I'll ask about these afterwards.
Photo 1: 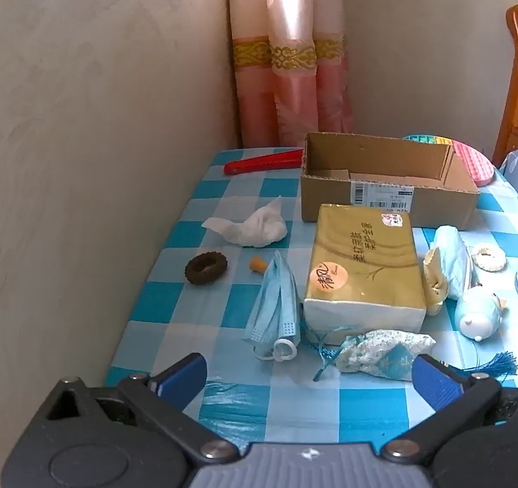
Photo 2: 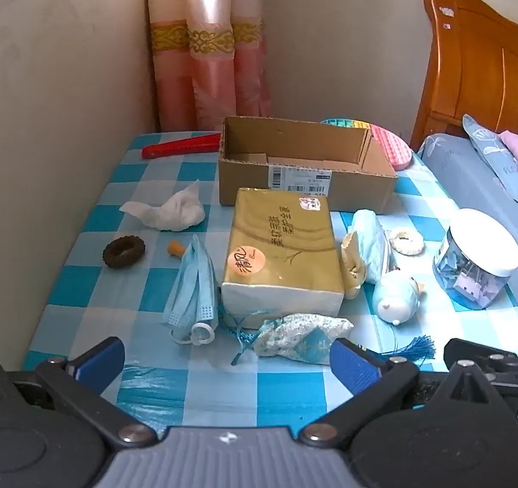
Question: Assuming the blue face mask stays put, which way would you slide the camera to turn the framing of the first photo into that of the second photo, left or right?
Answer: Right.

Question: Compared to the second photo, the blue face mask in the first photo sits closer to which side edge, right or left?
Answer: Right.

